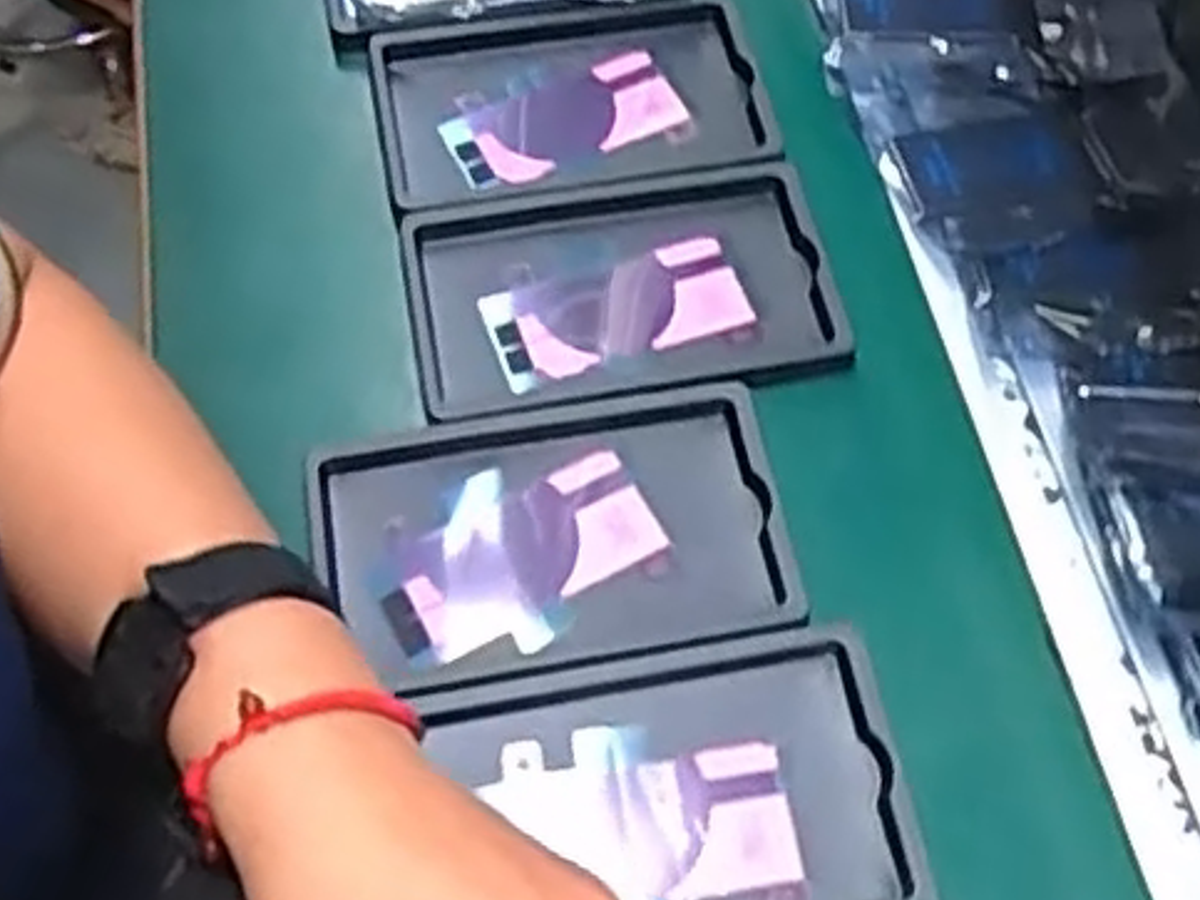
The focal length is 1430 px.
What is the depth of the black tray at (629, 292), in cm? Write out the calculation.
Edge pixels: (413, 329), (828, 263)
Real span ≈ 16.2 cm
Span in pixels = √((828 - 413)² + (329 - 263)²) = 420 px
Distance from the camera = focal length × real span / span in pixels = 1430 × 16.2 / 420 = 55.2 cm
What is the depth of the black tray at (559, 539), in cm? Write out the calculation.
Edge pixels: (323, 580), (776, 501)
Real span ≈ 15.9 cm
Span in pixels = √((776 - 323)² + (580 - 501)²) = 460 px
Distance from the camera = focal length × real span / span in pixels = 1430 × 15.9 / 460 = 49.4 cm
